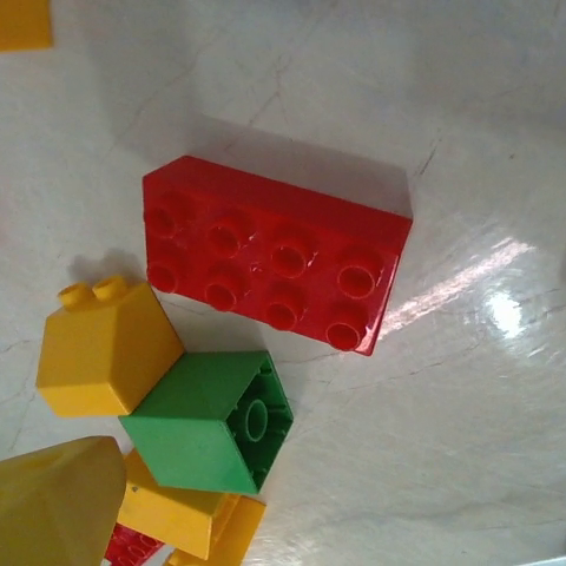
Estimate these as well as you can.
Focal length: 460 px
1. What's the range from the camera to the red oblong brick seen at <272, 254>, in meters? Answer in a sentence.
The estimated depth of the red oblong brick seen at <272, 254> from the camera is 0.106 meters.
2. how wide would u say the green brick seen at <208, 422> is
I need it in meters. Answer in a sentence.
Width-wise, the green brick seen at <208, 422> comes in at 0.054 meters.
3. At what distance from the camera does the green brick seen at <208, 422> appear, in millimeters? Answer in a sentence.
From the lens, the green brick seen at <208, 422> is about 129 millimeters away.
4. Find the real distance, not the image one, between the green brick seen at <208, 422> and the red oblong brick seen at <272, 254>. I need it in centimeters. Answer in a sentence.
The vector from the green brick seen at <208, 422> to the red oblong brick seen at <272, 254> has a length of 5.5 centimeters.
